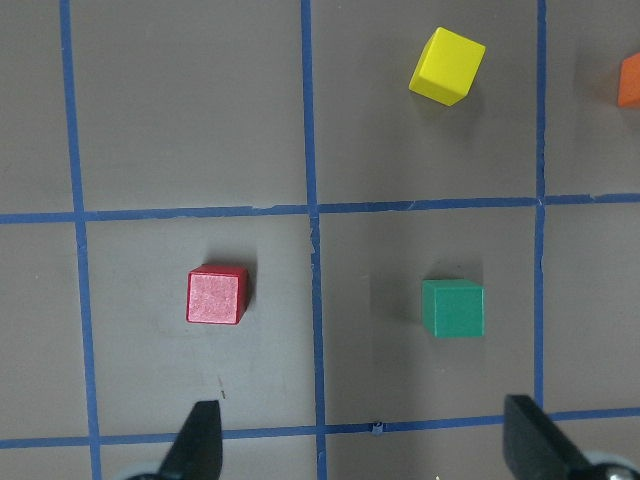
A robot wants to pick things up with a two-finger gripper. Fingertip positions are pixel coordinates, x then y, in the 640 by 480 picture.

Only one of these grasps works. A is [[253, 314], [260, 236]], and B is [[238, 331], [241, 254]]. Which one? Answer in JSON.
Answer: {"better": "B", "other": "slips"}

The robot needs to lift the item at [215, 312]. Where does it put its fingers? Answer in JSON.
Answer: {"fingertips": [[184, 289], [255, 295]]}

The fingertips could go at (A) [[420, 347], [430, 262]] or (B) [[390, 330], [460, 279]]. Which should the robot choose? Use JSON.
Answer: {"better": "A", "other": "finger_hits_object"}

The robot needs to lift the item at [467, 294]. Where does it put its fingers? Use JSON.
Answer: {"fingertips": [[416, 317], [478, 281]]}

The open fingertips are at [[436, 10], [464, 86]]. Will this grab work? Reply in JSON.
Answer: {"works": false, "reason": "finger_hits_object"}

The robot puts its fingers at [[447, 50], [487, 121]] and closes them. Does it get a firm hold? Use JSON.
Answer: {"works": false, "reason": "finger_hits_object"}

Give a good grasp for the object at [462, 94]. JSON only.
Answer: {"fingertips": [[409, 57], [475, 85]]}

